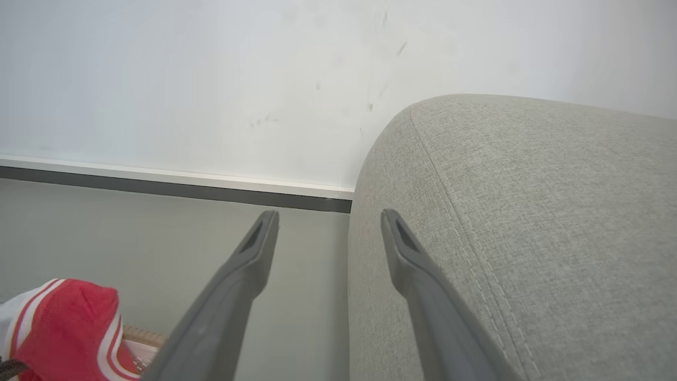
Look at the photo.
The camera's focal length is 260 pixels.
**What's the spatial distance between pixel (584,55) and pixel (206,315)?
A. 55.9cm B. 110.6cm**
A

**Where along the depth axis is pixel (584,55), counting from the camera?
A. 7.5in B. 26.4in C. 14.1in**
C

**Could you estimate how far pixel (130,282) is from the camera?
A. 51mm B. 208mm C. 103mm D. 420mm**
D

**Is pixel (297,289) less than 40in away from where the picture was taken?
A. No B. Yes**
B

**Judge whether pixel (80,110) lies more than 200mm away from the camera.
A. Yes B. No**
A

